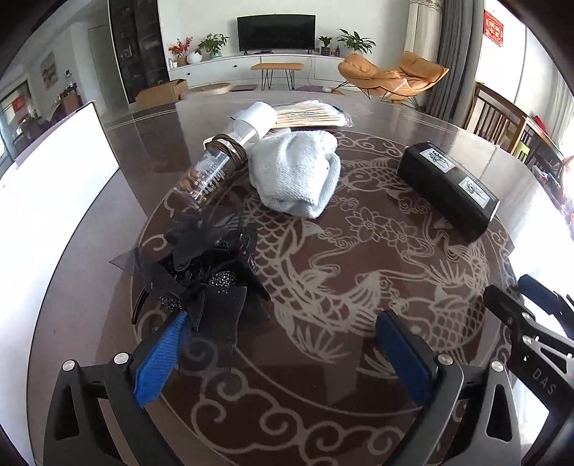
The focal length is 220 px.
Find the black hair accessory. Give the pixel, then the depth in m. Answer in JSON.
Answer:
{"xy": [205, 272], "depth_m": 0.099}

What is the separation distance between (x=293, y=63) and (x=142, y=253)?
94.57 inches

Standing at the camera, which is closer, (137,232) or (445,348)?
(445,348)

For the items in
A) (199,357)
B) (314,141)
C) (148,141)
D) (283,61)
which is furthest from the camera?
(283,61)

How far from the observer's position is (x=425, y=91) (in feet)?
5.494

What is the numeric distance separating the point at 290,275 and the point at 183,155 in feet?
0.584

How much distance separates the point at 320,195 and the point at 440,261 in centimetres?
9.9

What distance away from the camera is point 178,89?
72.94 inches

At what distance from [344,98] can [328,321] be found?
1.280ft

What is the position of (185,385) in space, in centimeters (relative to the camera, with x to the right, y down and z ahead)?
(-4.8, 6.8, 8.8)

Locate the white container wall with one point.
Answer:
(54, 186)

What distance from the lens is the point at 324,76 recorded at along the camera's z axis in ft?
6.194

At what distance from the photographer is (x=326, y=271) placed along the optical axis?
126mm

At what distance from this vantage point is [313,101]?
0.239m

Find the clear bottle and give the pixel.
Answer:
(215, 165)

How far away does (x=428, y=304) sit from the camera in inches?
4.39

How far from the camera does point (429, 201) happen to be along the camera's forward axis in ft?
0.534

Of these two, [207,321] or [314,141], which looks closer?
[207,321]

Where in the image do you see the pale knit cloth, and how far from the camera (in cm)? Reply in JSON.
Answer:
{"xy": [298, 176], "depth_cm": 12.7}

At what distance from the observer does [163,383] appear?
0.230 feet

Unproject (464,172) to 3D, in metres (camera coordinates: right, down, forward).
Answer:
(0.168, -0.071, 0.142)
